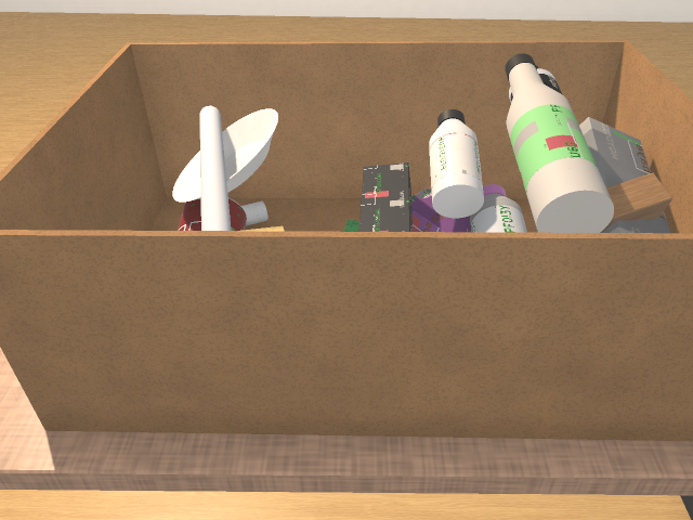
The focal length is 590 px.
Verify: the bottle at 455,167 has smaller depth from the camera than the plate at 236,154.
Yes.
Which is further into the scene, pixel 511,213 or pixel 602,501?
Pixel 602,501.
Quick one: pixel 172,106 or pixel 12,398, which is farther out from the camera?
Pixel 172,106.
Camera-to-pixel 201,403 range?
51.0 cm.
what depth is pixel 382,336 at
45.3 cm.
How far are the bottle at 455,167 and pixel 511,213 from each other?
7.2 cm.
